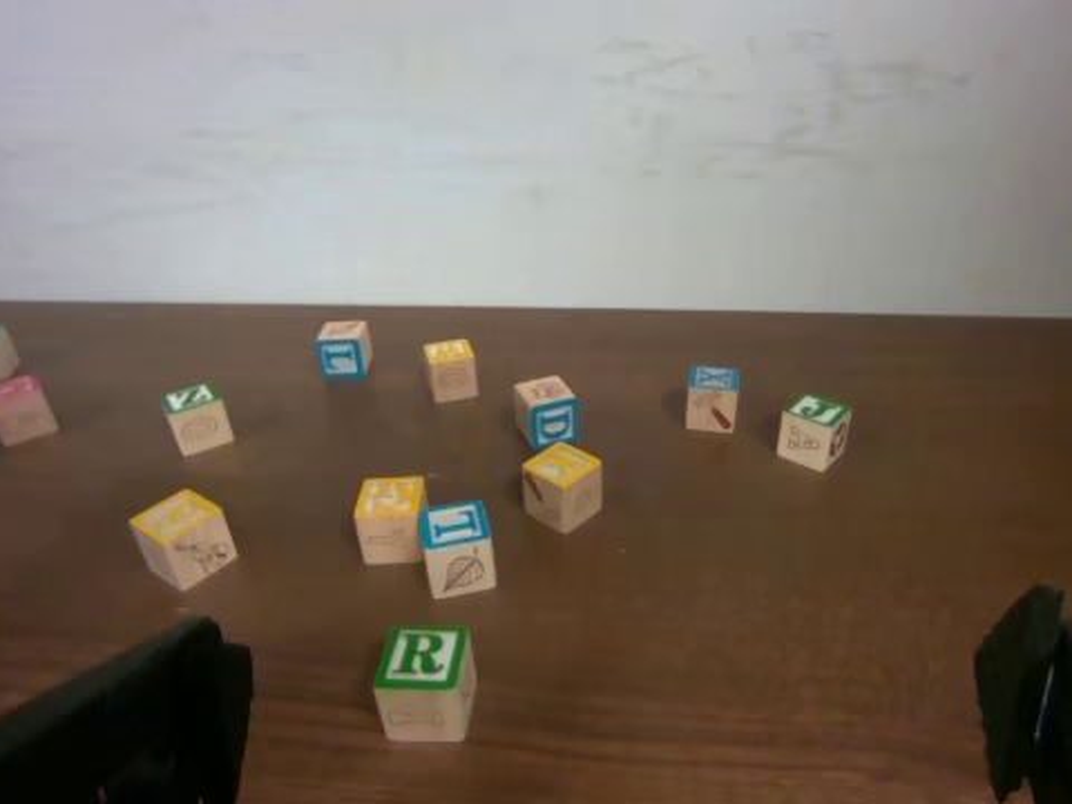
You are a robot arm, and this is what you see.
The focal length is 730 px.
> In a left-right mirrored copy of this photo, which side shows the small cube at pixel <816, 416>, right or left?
Left.
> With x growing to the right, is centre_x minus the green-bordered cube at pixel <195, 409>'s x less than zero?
No.
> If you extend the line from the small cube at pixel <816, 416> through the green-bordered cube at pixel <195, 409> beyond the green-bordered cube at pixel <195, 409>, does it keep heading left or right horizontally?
Left.
